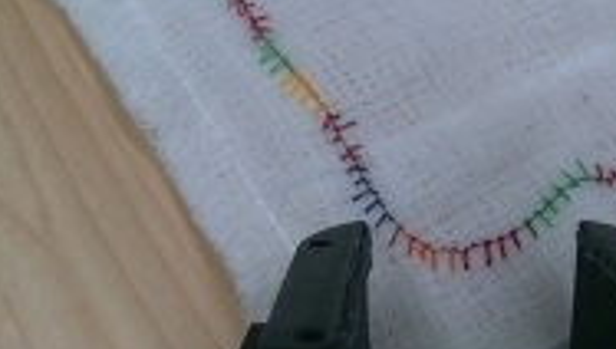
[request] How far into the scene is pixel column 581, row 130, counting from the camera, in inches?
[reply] about 4.8 in
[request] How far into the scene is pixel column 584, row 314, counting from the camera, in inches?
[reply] about 3.3 in
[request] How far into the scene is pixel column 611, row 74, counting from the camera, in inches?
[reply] about 5.0 in
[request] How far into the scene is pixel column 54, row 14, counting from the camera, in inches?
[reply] about 5.7 in
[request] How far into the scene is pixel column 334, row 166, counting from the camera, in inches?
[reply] about 4.9 in
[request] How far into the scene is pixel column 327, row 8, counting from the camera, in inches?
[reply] about 5.5 in
